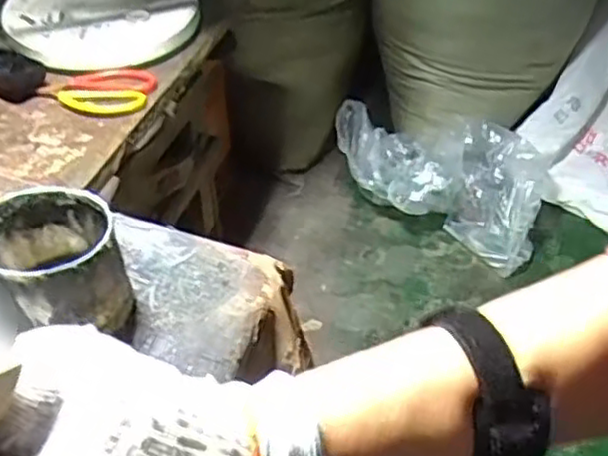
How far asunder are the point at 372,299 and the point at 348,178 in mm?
346

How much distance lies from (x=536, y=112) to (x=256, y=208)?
26.18 inches

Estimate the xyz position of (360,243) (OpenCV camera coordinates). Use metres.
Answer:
(0.118, 0.032, 1.435)

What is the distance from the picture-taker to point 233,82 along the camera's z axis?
1.507 m

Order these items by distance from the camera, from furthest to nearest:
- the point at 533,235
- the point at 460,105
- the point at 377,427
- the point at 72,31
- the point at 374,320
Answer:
the point at 460,105 > the point at 533,235 > the point at 374,320 > the point at 72,31 > the point at 377,427

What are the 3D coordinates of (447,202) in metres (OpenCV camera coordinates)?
(0.283, -0.051, 1.356)

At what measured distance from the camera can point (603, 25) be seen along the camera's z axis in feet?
4.817

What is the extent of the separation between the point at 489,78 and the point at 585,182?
1.010 feet

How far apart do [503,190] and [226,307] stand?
0.961 metres

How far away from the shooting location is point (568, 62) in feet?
4.936

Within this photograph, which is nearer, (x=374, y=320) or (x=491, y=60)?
(x=374, y=320)

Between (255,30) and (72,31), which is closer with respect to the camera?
(72,31)

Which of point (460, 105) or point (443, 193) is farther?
point (460, 105)

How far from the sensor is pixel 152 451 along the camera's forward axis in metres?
0.245

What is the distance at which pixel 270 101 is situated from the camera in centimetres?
156.3

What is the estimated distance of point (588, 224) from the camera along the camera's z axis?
1.407 m

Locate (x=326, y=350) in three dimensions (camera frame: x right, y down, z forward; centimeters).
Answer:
(4.2, 20.9, 121.9)

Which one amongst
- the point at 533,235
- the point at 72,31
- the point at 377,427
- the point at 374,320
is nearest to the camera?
the point at 377,427

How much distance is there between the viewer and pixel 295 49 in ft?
5.016

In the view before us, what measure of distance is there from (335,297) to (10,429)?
1087 millimetres

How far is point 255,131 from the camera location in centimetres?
156.1

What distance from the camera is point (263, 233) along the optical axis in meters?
1.456

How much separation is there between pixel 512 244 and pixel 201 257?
0.864 metres
